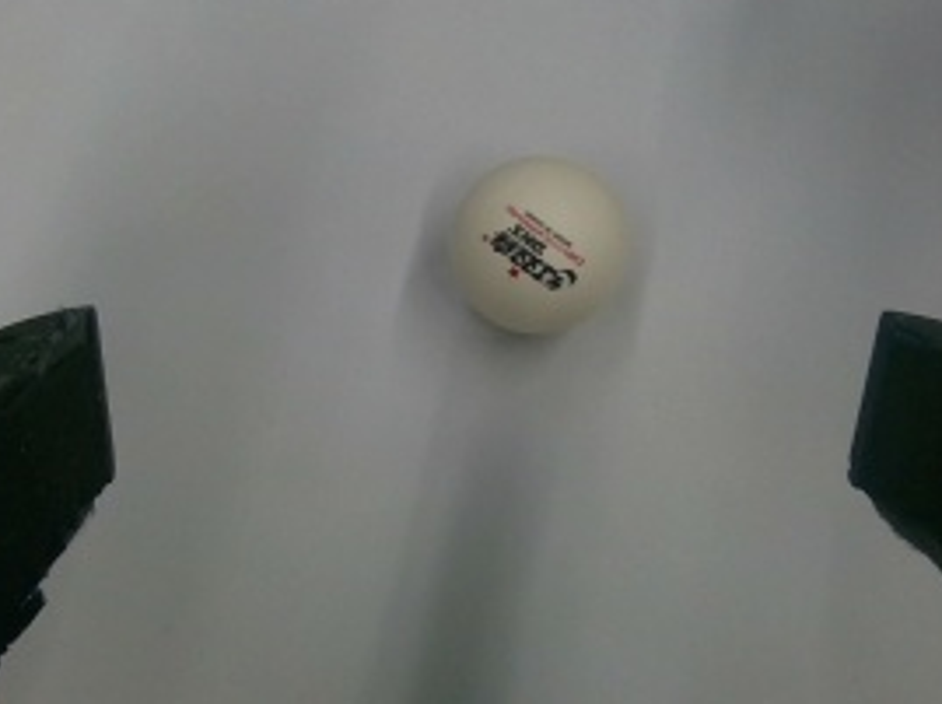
Q: Does the white table tennis ball measure less than 0.9 in from side to side?
A: No.
Q: Estimate the distance from the camera to the white table tennis ball. Report lengths in inches. A rough figure will do.
A: 6 in.
